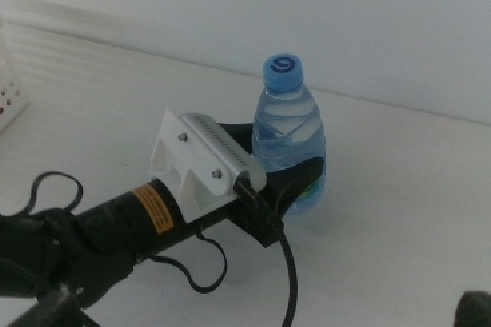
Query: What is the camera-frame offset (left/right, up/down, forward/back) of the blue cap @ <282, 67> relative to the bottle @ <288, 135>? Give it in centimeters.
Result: Left 1 cm, up 5 cm, back 3 cm
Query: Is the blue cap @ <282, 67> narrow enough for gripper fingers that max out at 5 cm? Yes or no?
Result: Yes
